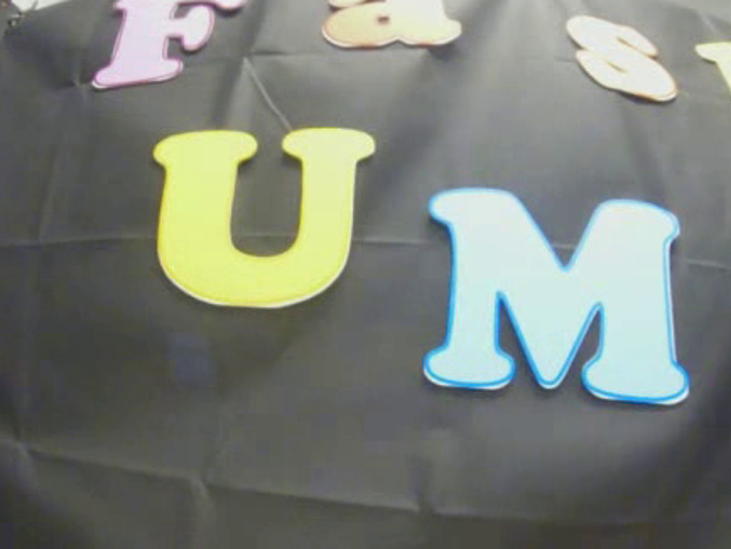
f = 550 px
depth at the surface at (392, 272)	73.2 cm.
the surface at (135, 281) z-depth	78.2 cm.
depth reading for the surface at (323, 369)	69.8 cm.
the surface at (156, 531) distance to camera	64.5 cm.
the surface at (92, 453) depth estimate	70.6 cm.
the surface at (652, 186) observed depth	72.6 cm.
